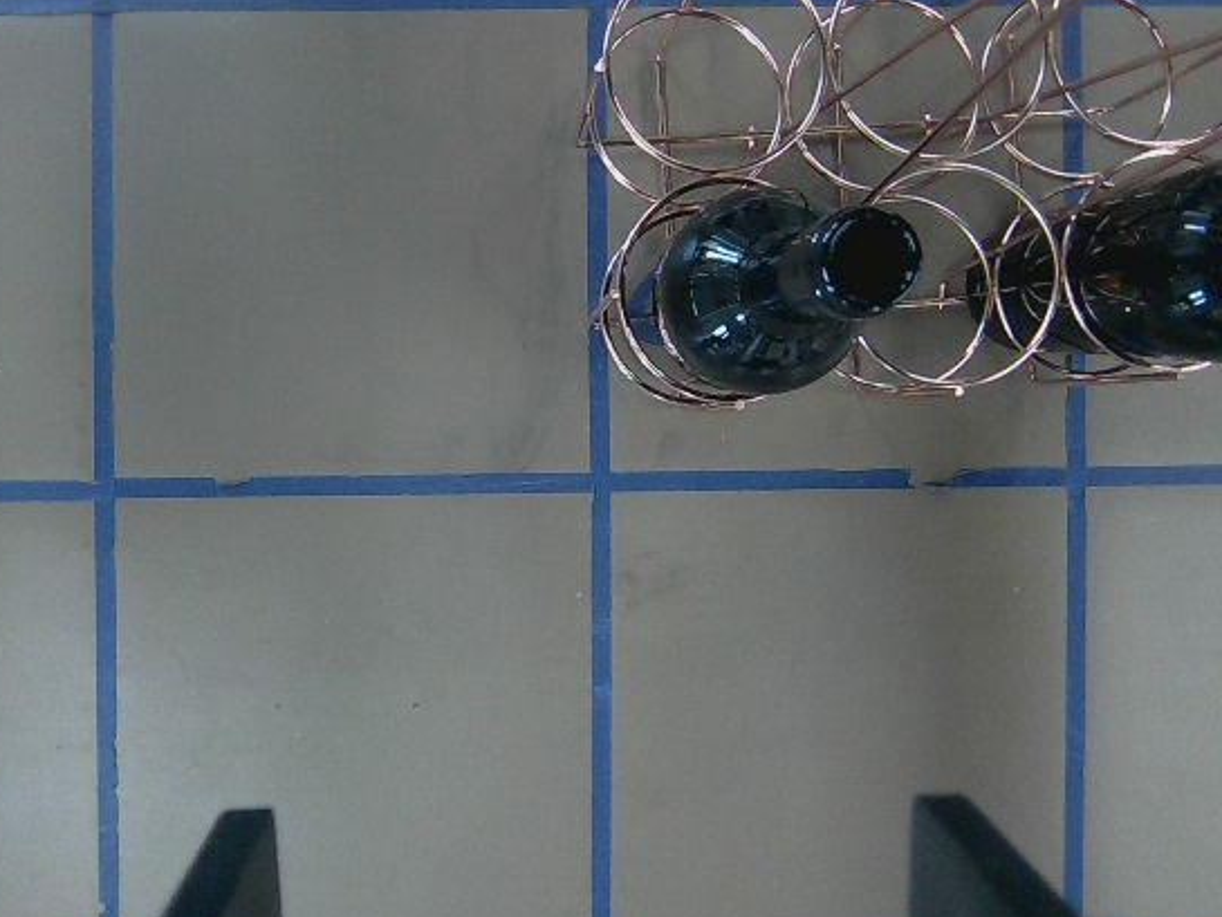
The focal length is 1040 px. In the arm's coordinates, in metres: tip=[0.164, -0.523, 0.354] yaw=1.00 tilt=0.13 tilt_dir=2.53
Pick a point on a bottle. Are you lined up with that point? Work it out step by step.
Bottle: at (770, 281)
Spot straight below the gripper: (534, 589)
Offset right in the image ≈ 0.068 m
Offset up in the image ≈ 0.114 m
Image right, in the arm's axes = (cos(yaw), sin(yaw)) = (cos(1.00), sin(1.00)) = (0.540, 0.841)
Image up, in the arm's axes = (-sin(yaw), cos(yaw)) = (-0.841, 0.540)
Move = offset right · image right + offset up · image up = 0.068 · (0.540, 0.841) + 0.114 · (-0.841, 0.540) = (-0.059, 0.119) m
Goal = tip + move = (0.164, -0.523) + (-0.059, 0.119) = (0.105, -0.404) m
Length of the move = √((-0.059)² + 0.119²) = 0.133 m
Lined up (within 0.02 m)? 0.133 ≥ 0.02, so no
